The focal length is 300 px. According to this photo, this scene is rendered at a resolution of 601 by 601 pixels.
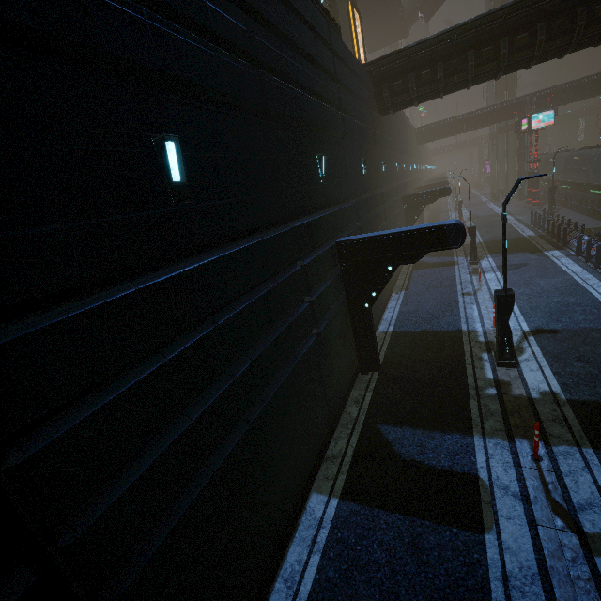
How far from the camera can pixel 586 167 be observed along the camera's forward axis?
28.5 metres

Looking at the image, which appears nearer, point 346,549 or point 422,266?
point 346,549

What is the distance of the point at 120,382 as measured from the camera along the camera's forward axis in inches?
129

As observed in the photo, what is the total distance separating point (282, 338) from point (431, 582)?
484cm

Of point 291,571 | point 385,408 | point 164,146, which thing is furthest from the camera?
point 385,408

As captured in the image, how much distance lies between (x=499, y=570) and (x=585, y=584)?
113 cm

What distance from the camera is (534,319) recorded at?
11.9 meters

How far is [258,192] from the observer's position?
20.4 feet

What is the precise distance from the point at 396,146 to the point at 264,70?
20.5 m

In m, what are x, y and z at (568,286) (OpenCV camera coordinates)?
(12.35, -0.63, 13.84)

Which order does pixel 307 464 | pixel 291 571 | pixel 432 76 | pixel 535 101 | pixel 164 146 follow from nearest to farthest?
pixel 164 146, pixel 291 571, pixel 307 464, pixel 432 76, pixel 535 101

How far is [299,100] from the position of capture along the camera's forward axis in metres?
7.77

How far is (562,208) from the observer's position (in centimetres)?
2966

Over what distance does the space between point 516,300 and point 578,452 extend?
345 inches

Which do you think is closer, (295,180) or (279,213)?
(279,213)

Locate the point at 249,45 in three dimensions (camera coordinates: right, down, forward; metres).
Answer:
(-1.00, -4.96, 5.85)

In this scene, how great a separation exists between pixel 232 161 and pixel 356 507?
747 cm

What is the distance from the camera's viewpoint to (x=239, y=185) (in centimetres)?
565

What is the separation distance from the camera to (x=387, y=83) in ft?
52.5

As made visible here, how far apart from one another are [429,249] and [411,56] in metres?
12.8

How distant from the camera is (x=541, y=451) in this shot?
6.70m

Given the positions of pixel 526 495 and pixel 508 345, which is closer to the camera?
pixel 526 495

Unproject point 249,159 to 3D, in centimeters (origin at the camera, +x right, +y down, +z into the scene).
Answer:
(-102, -281, 598)
